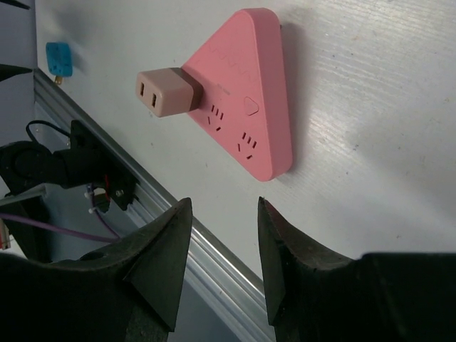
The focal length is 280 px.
What is the Euclidean distance from the gripper fingertips to the plug near (168, 92) in millimetres? Number only. 124
